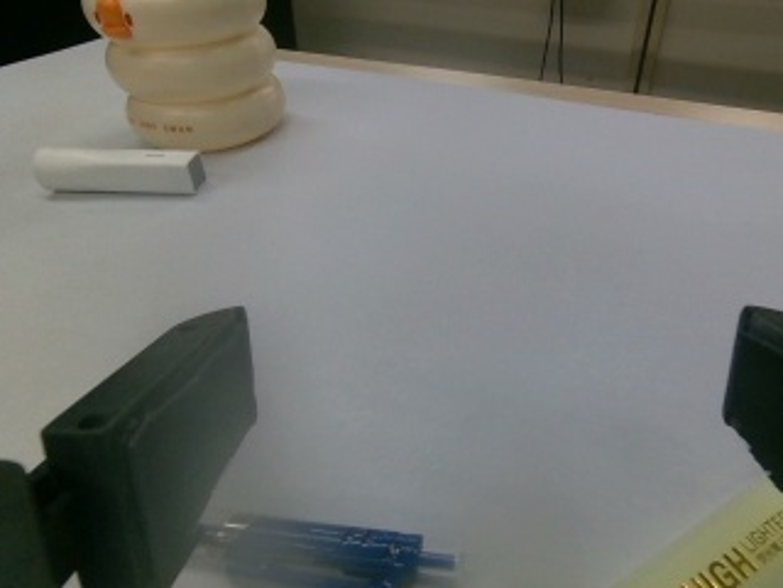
<question>Determine the length of the stick near <118, 172>. (in cm)</question>
<answer>9.1</answer>
<question>Jaw opening for the stick near <118, 172>, in cm?</question>
<answer>2.3</answer>
<question>Which of the pen near <314, 545> or the pot near <187, 74> is the shorter distance from the camera?</question>
<answer>pen</answer>
<question>Along the viewing direction, how far away is the stick near <118, 172>, in cm?</question>
<answer>29.0</answer>
